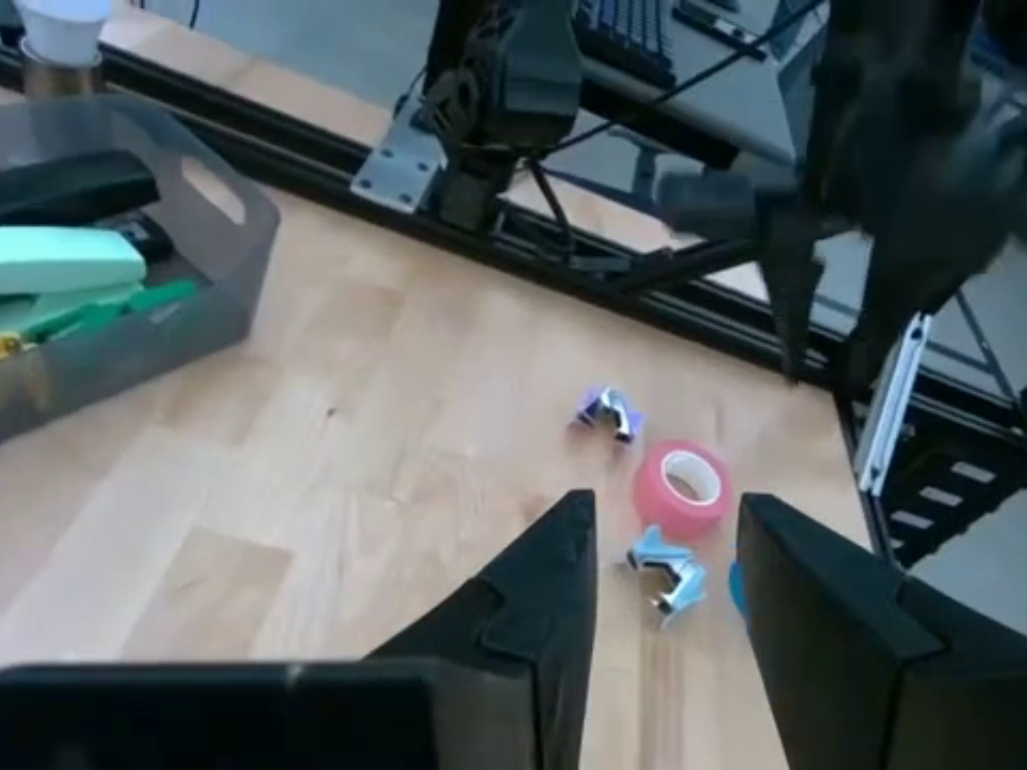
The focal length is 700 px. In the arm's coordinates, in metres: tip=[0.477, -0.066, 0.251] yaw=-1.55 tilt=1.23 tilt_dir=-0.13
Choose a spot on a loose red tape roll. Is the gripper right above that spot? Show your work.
Loose red tape roll: pixel (683, 486)
Spot straight below the gripper: below the image
Offset right in the image: about 0.141 m
Offset up in the image: about 0.230 m
Image right, in the arm's axes = (cos(yaw), sin(yaw)) = (cos(-1.55), sin(-1.55)) = (0.021, -1.000)
Image up, in the arm's axes = (-sin(yaw), cos(yaw)) = (1.000, 0.021)
Move = offset right * image right + offset up * image up = 0.141 * (0.021, -1.000) + 0.230 * (1.000, 0.021) = (0.233, -0.136) m
Target = tip + move = (0.477, -0.066) + (0.233, -0.136) = (0.710, -0.202) m
Distance to move = sqrt(0.233^2 + (-0.136)^2) = 0.270 m
Lined up (within 0.02 m)? 0.270 >= 0.02, so no
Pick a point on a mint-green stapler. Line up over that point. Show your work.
Mint-green stapler: pixel (16, 262)
Spot straight below the gripper: below the image
Offset right in the image: about -0.233 m
Offset up in the image: about 0.217 m
Image right, in the arm's axes = (cos(yaw), sin(yaw)) = (cos(-1.55), sin(-1.55)) = (0.021, -1.000)
Image up, in the arm's axes = (-sin(yaw), cos(yaw)) = (1.000, 0.021)
Move = offset right * image right + offset up * image up = -0.233 * (0.021, -1.000) + 0.217 * (1.000, 0.021) = (0.212, 0.238) m
Target = tip + move = (0.477, -0.066) + (0.212, 0.238) = (0.689, 0.172) m
Distance to move = sqrt(0.212^2 + 0.238^2) = 0.319 m
Already lined up (within 0.02 m)? 0.319 >= 0.02, so no
